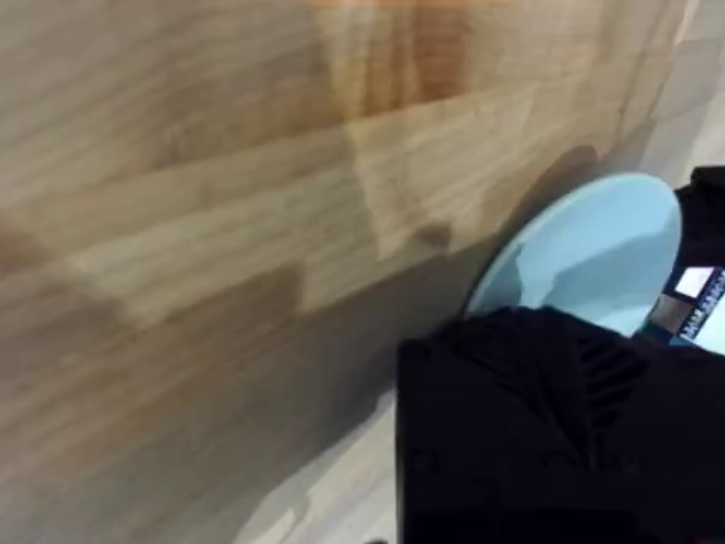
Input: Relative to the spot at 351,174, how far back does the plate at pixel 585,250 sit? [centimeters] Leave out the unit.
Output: 8.8
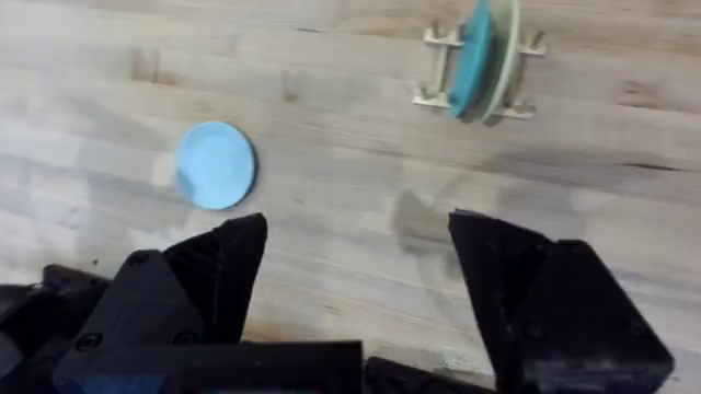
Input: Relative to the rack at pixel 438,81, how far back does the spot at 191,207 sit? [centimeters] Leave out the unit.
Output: 9.2
